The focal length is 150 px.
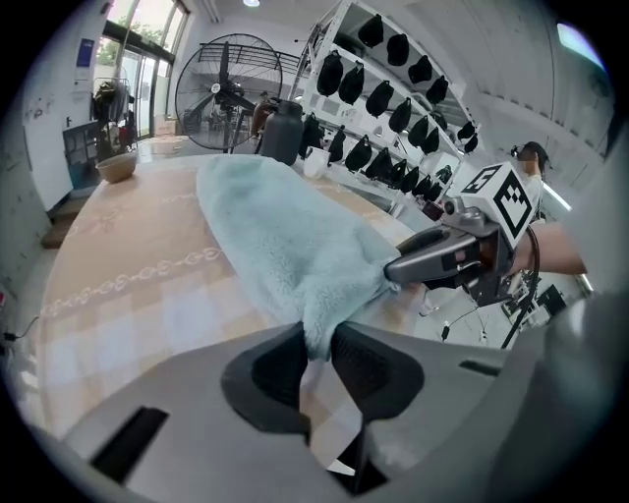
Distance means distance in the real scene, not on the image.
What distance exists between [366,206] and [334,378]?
41.1cm

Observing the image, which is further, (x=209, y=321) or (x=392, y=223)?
(x=392, y=223)

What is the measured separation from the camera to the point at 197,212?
179mm

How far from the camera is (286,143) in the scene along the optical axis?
1.446 feet

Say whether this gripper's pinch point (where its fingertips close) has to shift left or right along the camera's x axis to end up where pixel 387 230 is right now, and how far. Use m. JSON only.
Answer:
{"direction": "right", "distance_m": 0.163}

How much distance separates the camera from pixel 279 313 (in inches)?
4.81

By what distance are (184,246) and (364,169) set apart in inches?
50.28

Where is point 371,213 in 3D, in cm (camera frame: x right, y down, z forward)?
(14.7, -9.4, 38.3)

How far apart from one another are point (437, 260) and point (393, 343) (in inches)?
4.22

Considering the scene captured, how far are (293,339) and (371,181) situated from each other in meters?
1.386

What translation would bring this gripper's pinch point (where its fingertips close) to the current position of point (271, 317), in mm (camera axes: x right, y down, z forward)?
(-48, 9, 11)

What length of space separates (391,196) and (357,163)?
22.45 inches

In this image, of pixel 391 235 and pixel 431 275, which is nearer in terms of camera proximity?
pixel 431 275

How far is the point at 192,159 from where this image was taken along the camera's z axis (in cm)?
33.8

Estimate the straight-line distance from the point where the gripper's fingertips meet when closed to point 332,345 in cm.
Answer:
2.3

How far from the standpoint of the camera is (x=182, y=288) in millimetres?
103

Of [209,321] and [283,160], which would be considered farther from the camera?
[283,160]

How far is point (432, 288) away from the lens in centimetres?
18.1

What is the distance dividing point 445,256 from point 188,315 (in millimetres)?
237

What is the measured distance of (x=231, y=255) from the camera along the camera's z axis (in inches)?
5.53

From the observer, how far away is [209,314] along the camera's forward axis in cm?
9.8

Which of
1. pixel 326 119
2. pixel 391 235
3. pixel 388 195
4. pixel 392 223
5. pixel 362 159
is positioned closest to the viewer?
pixel 391 235

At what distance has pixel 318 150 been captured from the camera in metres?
0.400

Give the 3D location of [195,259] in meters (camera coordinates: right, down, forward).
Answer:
(-0.125, 0.012, 0.127)

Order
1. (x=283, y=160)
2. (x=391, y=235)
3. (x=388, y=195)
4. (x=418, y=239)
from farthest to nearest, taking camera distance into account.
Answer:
1. (x=388, y=195)
2. (x=283, y=160)
3. (x=391, y=235)
4. (x=418, y=239)

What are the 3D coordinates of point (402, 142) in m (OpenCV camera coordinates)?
(2.739, -3.371, 3.758)

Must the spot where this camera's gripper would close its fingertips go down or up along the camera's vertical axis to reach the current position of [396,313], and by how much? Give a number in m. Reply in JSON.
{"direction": "down", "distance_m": 0.025}
